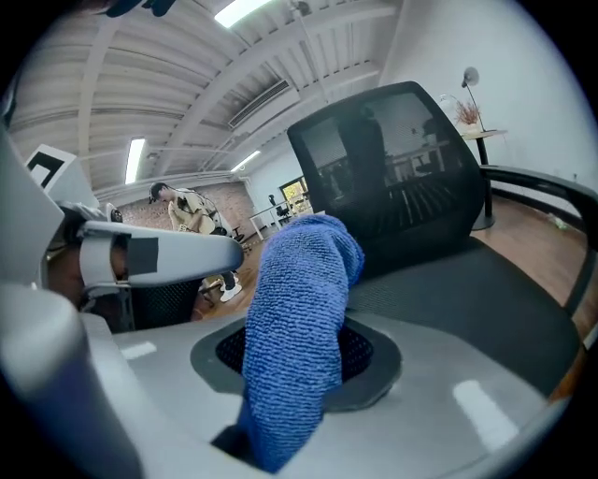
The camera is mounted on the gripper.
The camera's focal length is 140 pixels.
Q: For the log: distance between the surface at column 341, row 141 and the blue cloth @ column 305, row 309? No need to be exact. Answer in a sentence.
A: The blue cloth @ column 305, row 309 lies at a distance from the surface at column 341, row 141 of about 17 inches.
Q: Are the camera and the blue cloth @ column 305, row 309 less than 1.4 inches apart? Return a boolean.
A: False
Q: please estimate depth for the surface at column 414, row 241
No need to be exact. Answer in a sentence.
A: Seen from the camera, the surface at column 414, row 241 lies at a depth of 13 inches.
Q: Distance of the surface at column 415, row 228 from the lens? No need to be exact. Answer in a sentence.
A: The camera's distance to the surface at column 415, row 228 comes out to 12 inches.
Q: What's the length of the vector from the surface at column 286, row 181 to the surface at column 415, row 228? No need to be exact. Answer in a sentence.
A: The distance from the surface at column 286, row 181 to the surface at column 415, row 228 is 208 inches.
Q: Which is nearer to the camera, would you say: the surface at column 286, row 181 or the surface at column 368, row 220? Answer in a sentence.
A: From the camera's viewpoint, the closer of the surface at column 286, row 181 and the surface at column 368, row 220 is the surface at column 368, row 220.
